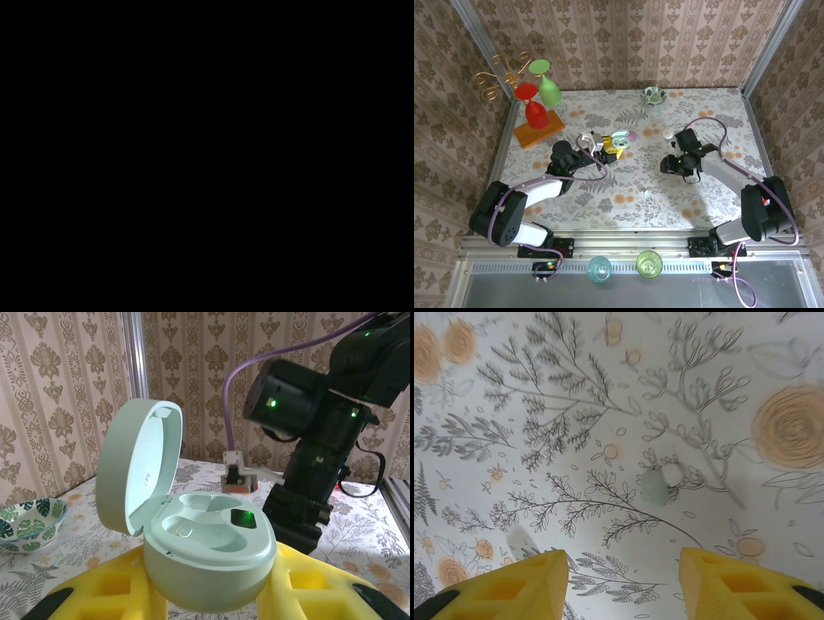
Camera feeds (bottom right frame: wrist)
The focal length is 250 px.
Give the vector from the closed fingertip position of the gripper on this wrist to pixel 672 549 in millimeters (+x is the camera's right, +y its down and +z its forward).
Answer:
(30, 14, 57)

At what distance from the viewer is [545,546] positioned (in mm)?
185

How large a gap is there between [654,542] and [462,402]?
17.3 cm

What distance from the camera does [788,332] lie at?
0.11 m

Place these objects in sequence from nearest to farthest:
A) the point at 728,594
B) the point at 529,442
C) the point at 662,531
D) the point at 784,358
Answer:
the point at 728,594, the point at 784,358, the point at 662,531, the point at 529,442

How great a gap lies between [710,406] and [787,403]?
0.114 ft

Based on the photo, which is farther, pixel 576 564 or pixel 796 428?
pixel 576 564

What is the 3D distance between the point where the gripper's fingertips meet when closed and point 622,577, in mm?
82

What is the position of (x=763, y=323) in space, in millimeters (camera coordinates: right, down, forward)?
(66, -66, 114)

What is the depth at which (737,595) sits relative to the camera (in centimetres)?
6.0

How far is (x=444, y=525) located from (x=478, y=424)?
10.6cm

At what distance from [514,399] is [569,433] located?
48 mm

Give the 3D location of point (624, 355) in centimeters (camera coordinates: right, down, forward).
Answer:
(0.2, -6.1, 13.9)

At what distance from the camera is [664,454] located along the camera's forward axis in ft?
0.46

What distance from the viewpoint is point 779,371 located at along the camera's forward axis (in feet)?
0.38

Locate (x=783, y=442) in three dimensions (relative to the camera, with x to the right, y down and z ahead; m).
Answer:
(0.079, -0.012, 0.120)

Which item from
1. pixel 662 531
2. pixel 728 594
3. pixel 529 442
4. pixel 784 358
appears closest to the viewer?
pixel 728 594

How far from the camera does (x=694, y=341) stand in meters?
0.13

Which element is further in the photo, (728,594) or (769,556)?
(769,556)

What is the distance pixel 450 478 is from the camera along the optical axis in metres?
0.21

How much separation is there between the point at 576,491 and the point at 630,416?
62 mm

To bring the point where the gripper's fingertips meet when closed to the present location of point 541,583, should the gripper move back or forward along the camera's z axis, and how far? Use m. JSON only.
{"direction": "back", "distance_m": 0.026}

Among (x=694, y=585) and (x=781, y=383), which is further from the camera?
(x=781, y=383)

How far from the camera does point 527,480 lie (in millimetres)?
179

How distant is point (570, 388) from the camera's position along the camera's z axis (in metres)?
0.15

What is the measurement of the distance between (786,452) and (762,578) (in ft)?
0.25

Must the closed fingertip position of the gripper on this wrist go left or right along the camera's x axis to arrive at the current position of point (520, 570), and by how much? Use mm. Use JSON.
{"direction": "left", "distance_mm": 31}
